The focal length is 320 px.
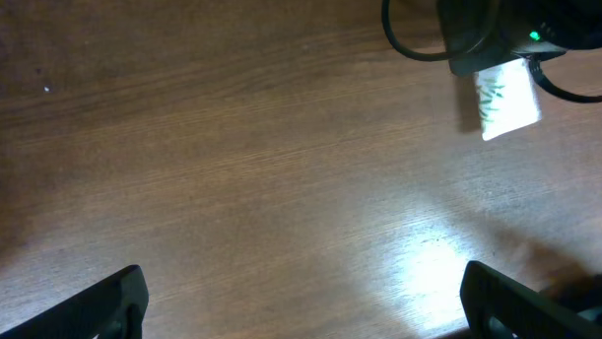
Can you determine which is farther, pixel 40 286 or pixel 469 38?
pixel 40 286

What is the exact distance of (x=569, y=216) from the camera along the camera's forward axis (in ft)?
1.269

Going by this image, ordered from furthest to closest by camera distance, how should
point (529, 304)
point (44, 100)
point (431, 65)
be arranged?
point (431, 65), point (44, 100), point (529, 304)

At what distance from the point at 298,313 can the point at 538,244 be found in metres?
0.303

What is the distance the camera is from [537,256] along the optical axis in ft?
1.259

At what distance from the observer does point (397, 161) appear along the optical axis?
33.2cm

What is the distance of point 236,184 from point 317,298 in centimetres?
14.5

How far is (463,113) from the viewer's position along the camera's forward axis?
0.342m

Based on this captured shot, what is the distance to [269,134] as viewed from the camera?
0.303m

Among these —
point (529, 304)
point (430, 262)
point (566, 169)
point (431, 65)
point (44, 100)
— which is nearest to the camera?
point (529, 304)

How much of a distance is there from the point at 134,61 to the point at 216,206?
0.473ft

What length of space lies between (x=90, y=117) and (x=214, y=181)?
11.6 centimetres

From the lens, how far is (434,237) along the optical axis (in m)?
0.351

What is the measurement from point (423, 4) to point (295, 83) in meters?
0.156

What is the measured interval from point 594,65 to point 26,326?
528 millimetres

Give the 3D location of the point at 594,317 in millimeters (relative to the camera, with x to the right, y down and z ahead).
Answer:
(355, 180, 378)

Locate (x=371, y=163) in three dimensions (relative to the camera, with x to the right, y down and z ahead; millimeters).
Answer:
(73, -7, 327)

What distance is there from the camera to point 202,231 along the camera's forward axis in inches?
11.81

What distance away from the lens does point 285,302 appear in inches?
12.76

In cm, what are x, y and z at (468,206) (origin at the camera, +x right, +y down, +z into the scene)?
(18.9, 4.2, 35.6)

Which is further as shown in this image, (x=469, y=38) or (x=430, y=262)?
(x=430, y=262)

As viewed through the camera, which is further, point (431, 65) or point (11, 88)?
point (431, 65)

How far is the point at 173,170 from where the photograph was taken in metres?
0.290
